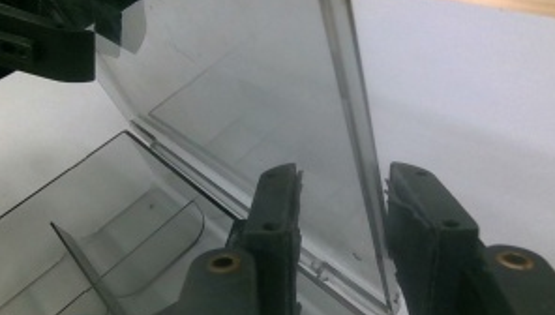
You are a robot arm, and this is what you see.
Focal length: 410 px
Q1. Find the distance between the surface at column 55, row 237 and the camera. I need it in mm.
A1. 231 millimeters

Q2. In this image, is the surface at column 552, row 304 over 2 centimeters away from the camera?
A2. yes

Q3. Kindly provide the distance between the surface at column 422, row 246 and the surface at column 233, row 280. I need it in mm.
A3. 35 millimeters

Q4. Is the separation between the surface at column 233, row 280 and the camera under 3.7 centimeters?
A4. no

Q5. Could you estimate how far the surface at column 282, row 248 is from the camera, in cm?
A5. 7.2 centimeters

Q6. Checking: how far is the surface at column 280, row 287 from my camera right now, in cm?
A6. 7.3 centimeters

